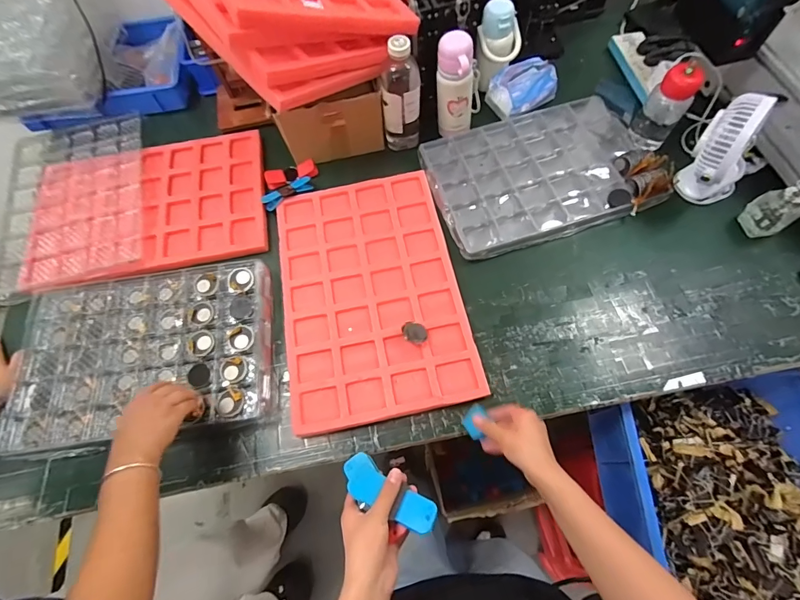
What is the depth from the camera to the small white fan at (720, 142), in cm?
70.8
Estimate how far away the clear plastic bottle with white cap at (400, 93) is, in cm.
81.3
